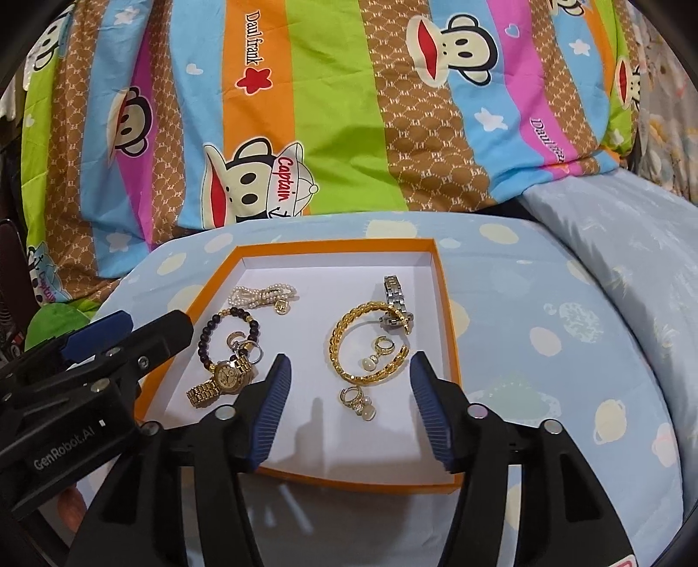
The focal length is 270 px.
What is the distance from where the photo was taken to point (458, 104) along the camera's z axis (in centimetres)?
37.4

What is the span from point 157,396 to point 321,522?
14.8 centimetres

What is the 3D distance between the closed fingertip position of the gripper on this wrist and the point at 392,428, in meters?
0.053

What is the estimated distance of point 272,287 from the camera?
0.773ft

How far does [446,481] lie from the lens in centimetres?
11.5

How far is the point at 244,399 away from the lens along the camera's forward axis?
8.2 cm

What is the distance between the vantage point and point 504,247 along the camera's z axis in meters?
0.276

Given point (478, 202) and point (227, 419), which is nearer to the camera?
point (227, 419)

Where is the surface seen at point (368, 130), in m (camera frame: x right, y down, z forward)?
(0.030, -0.265, 0.383)

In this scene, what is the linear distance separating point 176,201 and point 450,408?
567mm

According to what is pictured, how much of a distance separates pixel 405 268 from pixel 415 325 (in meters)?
0.073

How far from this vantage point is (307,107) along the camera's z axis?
384mm

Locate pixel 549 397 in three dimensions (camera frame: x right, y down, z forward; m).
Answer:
(0.136, 0.071, 0.139)

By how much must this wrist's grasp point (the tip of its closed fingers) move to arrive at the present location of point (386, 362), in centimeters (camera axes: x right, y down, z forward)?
(2.4, 1.1, 5.4)

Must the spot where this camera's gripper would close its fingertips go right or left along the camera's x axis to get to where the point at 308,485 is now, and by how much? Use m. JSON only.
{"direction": "left", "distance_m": 0.025}

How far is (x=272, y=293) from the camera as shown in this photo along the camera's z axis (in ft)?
0.772

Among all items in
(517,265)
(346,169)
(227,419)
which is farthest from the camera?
(346,169)

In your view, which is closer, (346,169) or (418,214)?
(418,214)

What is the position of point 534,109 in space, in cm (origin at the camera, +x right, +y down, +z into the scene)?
(38.5, -38.6, 36.7)

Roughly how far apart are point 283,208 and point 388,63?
0.336 meters

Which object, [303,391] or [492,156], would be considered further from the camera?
[492,156]

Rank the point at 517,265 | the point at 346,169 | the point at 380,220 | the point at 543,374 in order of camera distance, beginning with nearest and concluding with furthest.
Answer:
1. the point at 543,374
2. the point at 517,265
3. the point at 380,220
4. the point at 346,169

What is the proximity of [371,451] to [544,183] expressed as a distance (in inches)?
17.61

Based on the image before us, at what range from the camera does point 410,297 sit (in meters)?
0.230

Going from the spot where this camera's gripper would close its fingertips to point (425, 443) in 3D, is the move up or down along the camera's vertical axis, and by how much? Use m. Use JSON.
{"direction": "down", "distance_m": 0.050}

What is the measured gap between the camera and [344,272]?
266 mm

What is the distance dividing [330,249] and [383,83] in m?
0.351
